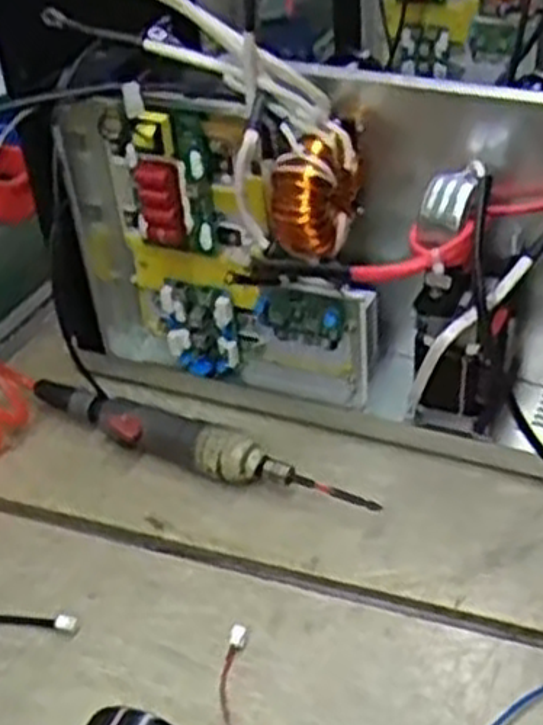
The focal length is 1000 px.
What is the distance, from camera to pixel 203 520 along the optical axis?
76.6 centimetres

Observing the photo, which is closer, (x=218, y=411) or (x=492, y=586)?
(x=492, y=586)

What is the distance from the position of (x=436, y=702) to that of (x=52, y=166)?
48.9cm

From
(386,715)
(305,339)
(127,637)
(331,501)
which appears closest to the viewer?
(386,715)

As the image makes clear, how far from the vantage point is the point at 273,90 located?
29.40 inches

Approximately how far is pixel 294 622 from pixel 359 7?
921 mm

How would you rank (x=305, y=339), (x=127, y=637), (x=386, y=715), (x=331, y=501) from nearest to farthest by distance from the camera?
1. (x=386, y=715)
2. (x=127, y=637)
3. (x=331, y=501)
4. (x=305, y=339)

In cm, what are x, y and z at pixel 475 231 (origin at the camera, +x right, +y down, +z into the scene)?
(14.7, -9.4, 72.1)

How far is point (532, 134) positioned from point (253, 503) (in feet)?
1.188

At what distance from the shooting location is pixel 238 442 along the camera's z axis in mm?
779

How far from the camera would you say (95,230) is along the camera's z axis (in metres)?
0.871

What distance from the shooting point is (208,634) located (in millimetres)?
679

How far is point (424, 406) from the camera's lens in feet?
2.661

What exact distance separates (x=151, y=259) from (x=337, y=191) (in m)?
0.180

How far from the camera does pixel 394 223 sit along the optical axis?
0.864 meters

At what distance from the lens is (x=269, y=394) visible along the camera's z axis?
2.876 feet

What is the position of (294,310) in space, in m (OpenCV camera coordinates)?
(0.019, -0.042, 0.816)

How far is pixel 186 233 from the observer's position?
0.816 m

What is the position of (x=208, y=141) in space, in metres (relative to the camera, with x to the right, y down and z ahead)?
(-0.046, -0.164, 0.773)

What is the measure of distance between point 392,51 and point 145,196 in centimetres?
68.1

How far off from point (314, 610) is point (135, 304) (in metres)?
0.358

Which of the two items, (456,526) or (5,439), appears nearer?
(456,526)

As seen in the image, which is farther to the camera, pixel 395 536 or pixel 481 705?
pixel 395 536
